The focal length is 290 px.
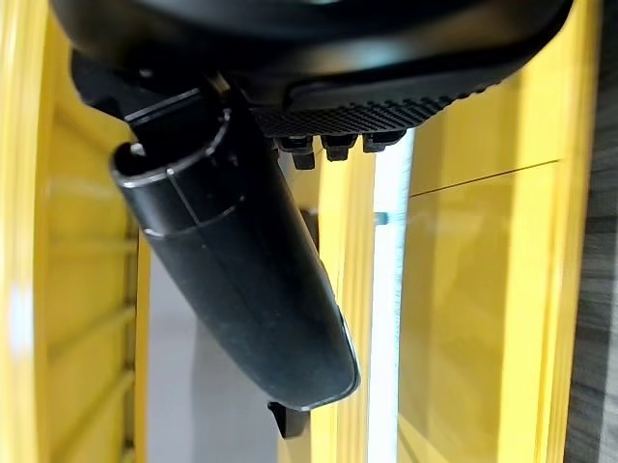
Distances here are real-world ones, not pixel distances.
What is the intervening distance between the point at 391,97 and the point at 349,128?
0.061 ft

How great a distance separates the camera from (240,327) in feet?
0.224

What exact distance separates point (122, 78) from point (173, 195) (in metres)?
0.021

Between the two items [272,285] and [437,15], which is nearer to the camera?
[437,15]

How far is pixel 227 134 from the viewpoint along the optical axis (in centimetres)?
5.2

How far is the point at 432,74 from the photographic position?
55mm

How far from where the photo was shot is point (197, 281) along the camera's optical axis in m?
0.062

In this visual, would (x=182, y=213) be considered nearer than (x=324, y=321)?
Yes

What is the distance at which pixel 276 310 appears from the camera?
0.225 feet

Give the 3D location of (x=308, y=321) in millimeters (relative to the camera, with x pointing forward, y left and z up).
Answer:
(75, 0, -21)

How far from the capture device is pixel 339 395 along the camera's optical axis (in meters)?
0.095

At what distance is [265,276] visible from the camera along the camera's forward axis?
0.211 feet

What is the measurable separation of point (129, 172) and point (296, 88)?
0.035m

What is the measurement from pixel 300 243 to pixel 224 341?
0.031 meters

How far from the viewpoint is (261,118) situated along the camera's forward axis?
6.9 centimetres

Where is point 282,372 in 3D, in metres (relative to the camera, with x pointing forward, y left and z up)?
(0.079, 0.007, -0.036)

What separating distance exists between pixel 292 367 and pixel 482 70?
3.12 inches

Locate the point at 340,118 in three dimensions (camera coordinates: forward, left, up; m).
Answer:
(0.072, -0.008, 0.030)

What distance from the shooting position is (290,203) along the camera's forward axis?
0.070m

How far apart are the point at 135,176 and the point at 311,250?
4.2cm
